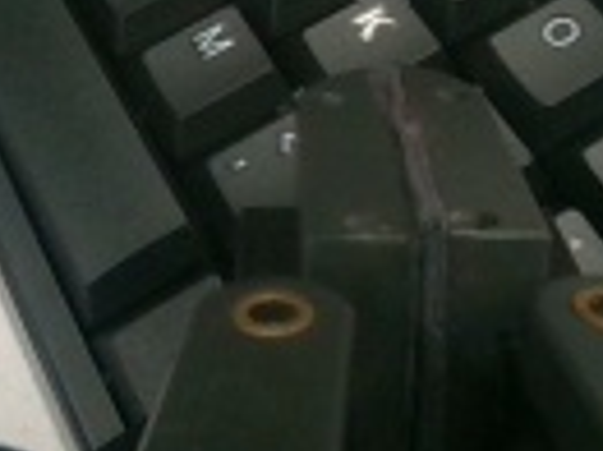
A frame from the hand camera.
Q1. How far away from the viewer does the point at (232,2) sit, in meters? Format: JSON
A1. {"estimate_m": 0.140}

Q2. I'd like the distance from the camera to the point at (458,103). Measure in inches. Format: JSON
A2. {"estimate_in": 3.6}

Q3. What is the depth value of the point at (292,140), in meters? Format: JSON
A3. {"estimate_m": 0.122}

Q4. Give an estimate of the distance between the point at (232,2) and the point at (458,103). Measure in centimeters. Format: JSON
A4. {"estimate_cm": 5.8}

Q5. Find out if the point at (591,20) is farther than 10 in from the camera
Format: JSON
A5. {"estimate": false}

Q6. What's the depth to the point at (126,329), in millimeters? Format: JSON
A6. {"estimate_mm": 117}

